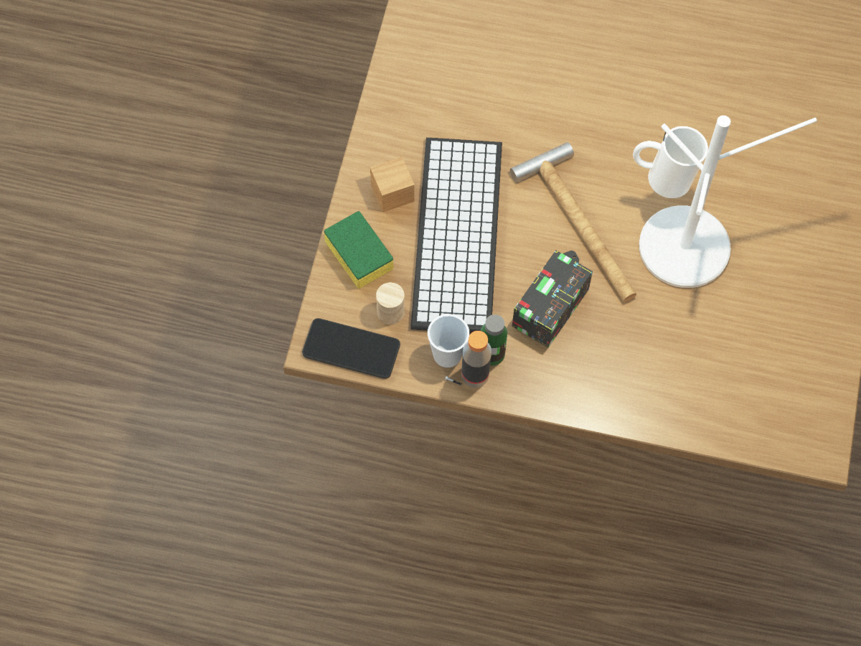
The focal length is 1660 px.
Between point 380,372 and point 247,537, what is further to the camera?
point 247,537

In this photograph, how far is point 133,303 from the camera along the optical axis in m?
3.633

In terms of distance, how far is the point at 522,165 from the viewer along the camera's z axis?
278.9 centimetres

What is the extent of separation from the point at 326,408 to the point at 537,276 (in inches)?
39.19

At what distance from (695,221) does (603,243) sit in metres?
0.164

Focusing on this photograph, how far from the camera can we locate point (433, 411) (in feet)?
11.584

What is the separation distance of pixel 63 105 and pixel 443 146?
4.501 ft

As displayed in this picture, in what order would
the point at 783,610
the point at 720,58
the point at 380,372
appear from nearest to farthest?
1. the point at 380,372
2. the point at 720,58
3. the point at 783,610

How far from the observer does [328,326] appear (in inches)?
105.44

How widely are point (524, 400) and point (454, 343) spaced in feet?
0.479

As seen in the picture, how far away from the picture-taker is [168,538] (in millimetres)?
3406

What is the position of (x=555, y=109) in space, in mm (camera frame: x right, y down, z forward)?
(216, -369, 2868)

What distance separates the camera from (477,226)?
9.018 ft

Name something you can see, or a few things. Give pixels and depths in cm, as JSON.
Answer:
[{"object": "bottle", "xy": [496, 337], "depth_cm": 257.7}, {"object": "phone", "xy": [351, 348], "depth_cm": 266.2}]

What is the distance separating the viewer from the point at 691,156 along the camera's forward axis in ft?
8.306

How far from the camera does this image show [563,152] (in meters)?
2.802

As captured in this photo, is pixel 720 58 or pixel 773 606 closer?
pixel 720 58

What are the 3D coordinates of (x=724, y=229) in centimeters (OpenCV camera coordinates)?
(48.8, -15.5, 275.4)
